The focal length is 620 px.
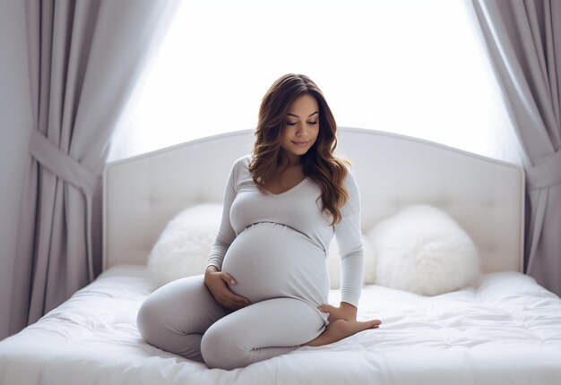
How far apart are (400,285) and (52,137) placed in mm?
1586

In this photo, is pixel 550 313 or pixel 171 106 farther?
pixel 171 106

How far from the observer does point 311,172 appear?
1.88 m

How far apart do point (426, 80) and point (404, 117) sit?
197 mm

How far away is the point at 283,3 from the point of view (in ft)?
9.22

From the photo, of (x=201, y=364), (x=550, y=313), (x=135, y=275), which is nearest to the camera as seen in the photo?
(x=201, y=364)

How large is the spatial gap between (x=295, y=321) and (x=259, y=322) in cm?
11

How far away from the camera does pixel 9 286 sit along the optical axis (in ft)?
9.46

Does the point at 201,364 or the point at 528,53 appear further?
the point at 528,53

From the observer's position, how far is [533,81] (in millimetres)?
2578

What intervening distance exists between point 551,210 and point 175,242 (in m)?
1.59

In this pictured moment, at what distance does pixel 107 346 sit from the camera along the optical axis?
1.68m

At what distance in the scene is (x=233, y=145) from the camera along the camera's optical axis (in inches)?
108

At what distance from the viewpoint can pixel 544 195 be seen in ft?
8.59

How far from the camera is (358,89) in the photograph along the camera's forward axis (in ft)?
9.30

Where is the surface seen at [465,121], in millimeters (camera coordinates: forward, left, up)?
(2840, -854, 329)

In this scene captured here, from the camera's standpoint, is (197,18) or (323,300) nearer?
(323,300)

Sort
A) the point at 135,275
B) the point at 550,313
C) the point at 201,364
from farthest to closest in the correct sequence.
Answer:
the point at 135,275 > the point at 550,313 > the point at 201,364

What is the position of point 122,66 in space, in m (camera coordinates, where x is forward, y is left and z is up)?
(2.65, 0.68, 0.54)

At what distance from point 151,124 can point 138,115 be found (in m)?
0.08

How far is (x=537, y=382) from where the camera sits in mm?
1507

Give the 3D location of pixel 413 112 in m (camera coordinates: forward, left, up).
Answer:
(2.84, -0.61, 0.37)

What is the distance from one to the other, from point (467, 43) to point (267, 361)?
6.18 feet
